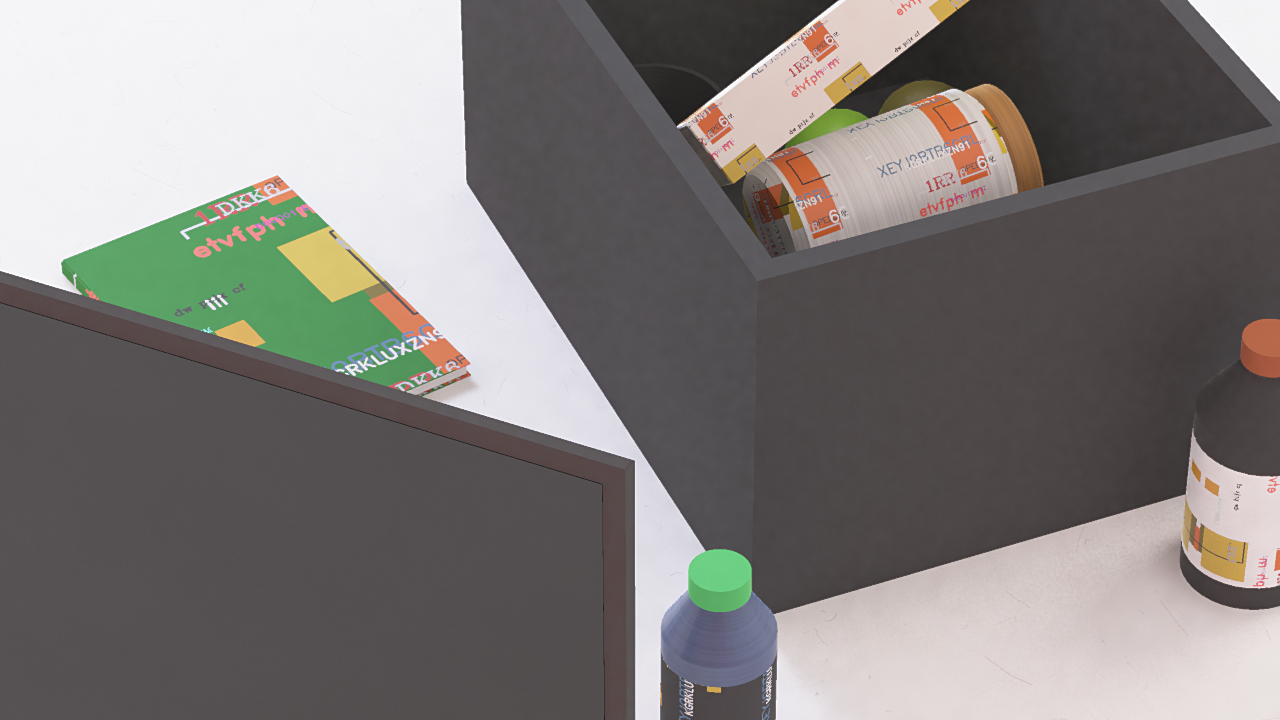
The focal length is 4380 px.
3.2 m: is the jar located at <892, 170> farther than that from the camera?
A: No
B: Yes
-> A: No
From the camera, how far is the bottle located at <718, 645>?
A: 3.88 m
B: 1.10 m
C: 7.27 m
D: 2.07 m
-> D: 2.07 m
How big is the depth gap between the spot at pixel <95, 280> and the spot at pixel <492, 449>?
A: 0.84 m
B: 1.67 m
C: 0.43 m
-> A: 0.84 m
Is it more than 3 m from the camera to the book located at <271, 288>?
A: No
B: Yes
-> A: No
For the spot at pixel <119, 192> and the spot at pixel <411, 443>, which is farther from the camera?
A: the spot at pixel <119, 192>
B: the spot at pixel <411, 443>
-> A: the spot at pixel <119, 192>
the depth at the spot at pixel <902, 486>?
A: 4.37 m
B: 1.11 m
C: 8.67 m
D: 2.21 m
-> D: 2.21 m
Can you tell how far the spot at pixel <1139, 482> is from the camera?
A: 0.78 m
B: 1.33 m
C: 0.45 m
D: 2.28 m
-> D: 2.28 m
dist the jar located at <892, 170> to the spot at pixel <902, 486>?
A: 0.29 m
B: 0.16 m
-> B: 0.16 m
